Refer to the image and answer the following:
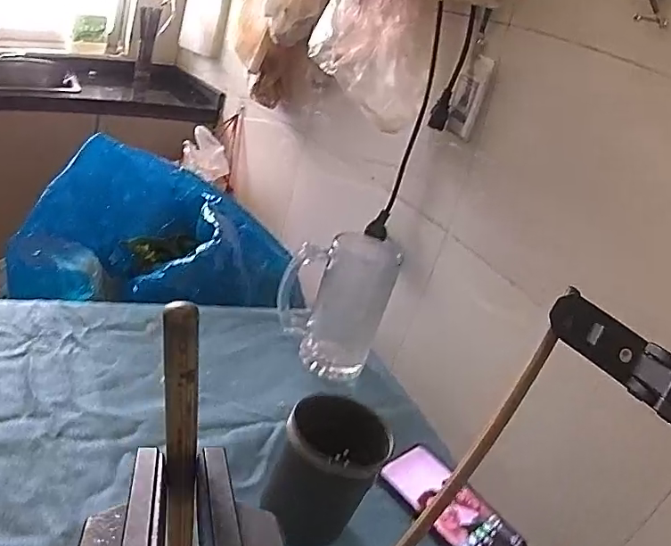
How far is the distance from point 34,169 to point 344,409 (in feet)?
4.140

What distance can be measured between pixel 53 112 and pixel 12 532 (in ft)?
4.109

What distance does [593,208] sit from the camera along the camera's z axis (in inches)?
22.28

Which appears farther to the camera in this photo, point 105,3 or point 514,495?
point 105,3

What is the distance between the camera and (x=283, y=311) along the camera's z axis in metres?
0.627

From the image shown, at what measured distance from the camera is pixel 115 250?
0.851m

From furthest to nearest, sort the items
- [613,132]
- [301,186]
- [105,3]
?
[105,3] → [301,186] → [613,132]

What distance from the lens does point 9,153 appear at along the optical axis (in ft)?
4.098

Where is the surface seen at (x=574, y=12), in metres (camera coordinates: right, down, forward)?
(0.306, -0.307, 0.562)

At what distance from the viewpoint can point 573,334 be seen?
0.204 m

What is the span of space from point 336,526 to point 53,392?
285 mm

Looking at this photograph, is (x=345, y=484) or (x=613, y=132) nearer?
(x=345, y=484)

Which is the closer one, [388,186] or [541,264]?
[541,264]

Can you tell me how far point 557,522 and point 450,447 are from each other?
0.669 ft

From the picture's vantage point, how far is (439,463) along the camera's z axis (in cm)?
53.8

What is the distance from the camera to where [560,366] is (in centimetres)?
59.5

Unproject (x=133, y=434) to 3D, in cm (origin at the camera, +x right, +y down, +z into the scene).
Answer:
(-17.4, 14.2, 44.3)

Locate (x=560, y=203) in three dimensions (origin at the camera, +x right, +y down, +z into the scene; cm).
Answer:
(27.0, -8.3, 60.5)

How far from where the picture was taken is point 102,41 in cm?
176.7

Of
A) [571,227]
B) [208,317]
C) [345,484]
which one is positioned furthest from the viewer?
[208,317]

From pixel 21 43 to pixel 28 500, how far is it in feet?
6.146

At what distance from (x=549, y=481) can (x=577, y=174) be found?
34.6 cm

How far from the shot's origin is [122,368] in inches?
20.36
